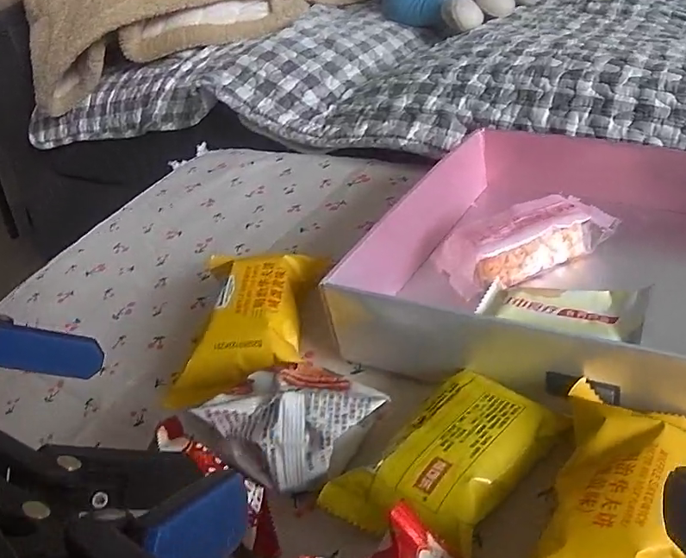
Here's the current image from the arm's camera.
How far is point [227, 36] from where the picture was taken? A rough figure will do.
30 inches
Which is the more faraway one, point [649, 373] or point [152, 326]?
Point [152, 326]
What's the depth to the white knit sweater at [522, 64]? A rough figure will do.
Not in the image
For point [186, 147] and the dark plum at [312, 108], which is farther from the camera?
Not in frame
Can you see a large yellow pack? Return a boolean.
True
